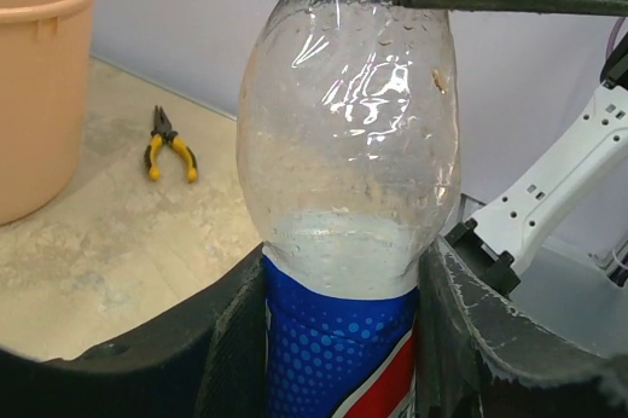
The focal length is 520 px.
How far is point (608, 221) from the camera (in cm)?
77.9
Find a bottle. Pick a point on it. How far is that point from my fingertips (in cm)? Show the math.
Where the fingertips would meet: at (355, 243), depth ≈ 14.8 cm
Bottle: at (347, 137), depth ≈ 10.3 cm
Forward = object depth - fingertip depth = 10.3 - 14.8 = -4.5 cm
Right of the fingertips ≈ 0.1 cm
Down from the fingertips ≈ -2.8 cm
Straight-line distance = √(forward² + right² + down²) = √((-4.5)² + 0.1² + (-2.8)²) = 5.3 cm
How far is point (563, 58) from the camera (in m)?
0.68
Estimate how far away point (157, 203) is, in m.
0.60
